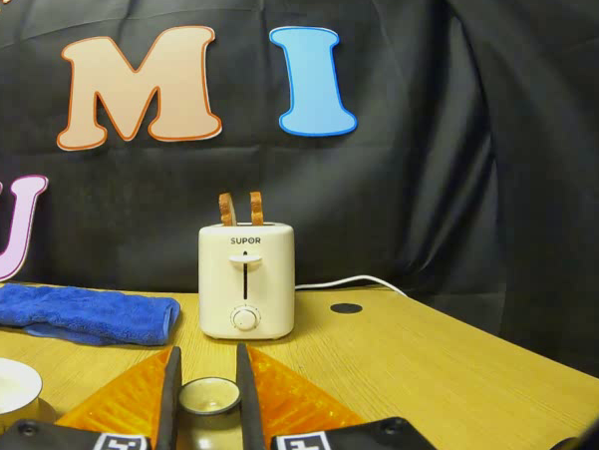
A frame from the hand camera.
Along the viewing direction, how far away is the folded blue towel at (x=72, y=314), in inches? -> 13.0
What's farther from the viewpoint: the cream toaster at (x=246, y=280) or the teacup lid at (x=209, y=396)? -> cream toaster
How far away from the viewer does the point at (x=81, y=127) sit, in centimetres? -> 53.5
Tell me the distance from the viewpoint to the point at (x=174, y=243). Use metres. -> 0.635
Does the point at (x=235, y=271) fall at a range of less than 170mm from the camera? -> no
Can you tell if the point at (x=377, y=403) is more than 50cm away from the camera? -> no
